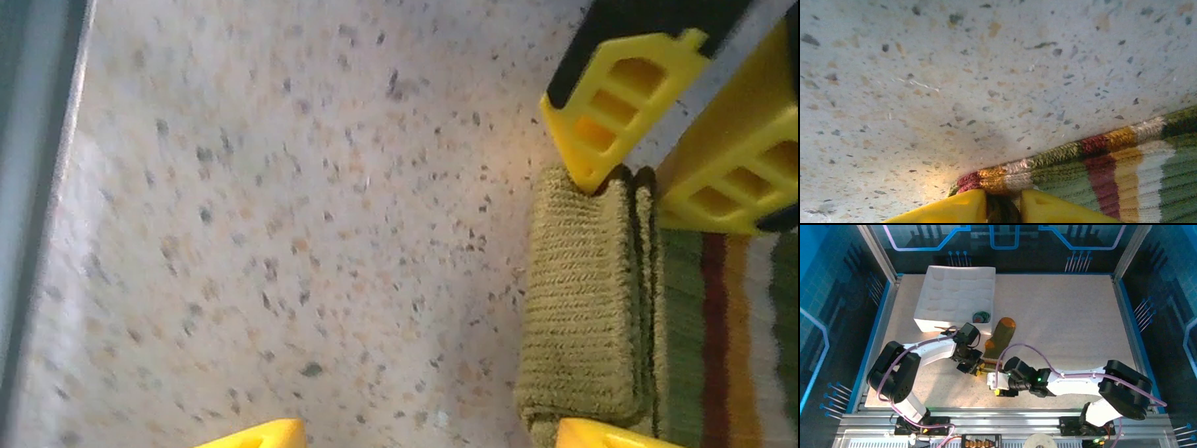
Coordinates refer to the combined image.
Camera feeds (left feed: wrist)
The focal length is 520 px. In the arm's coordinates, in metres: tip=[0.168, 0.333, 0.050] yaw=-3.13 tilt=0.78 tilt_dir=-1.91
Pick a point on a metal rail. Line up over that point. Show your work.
Metal rail: at (40, 132)
Going straight down, the gripper lands at: (380, 432)
Gap right in the picture ≈ -0.086 m
Gap up in the picture ≈ 0.072 m
Picture right, in the arm's axes = (cos(yaw), sin(yaw)) = (cos(-3.13), sin(-3.13)) = (-1.000, -0.012)
Picture up, in the arm's axes = (-sin(yaw), cos(yaw)) = (0.012, -1.000)
Move = gap right * picture right + gap up * picture up = -0.086 * (-1.000, -0.012) + 0.072 * (0.012, -1.000) = (0.087, -0.071) m
Goal = tip + move = (0.168, 0.333) + (0.087, -0.071) = (0.255, 0.262) m
Distance to move = sqrt(0.087^2 + (-0.071)^2) = 0.112 m
Lined up before the move (within 0.02 m)? 0.112 >= 0.02, so no
